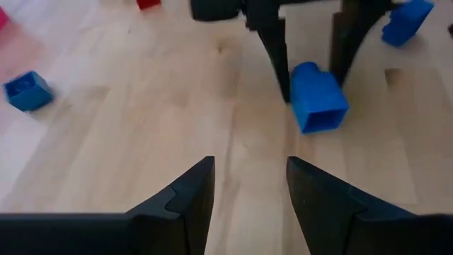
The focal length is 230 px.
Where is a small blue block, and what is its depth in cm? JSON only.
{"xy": [318, 99], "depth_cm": 17.6}
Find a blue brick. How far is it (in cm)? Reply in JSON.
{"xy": [408, 17], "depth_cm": 21.6}
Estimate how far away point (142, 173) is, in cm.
19.4
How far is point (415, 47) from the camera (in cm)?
23.3
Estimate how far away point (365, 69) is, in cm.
22.6
